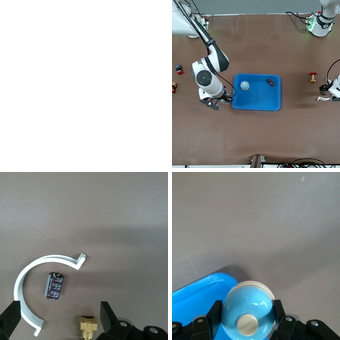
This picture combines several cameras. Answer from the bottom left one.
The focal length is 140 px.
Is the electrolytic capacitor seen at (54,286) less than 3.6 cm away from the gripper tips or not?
no
